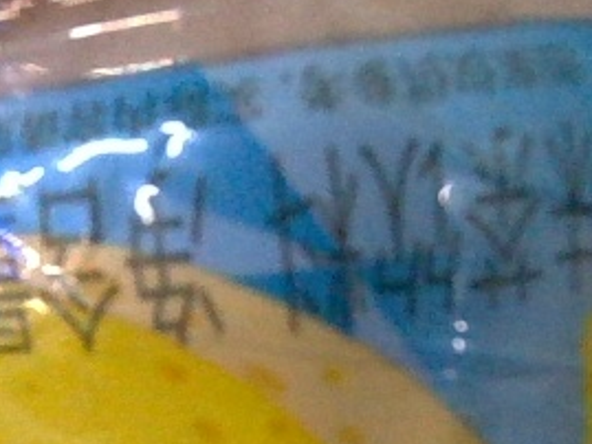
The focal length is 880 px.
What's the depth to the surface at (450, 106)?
0.057 m
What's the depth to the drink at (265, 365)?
0.054 m
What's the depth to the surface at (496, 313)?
0.058 m
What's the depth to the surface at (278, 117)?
0.055 m
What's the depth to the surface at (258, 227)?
0.054 m
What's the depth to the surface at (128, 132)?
0.056 m
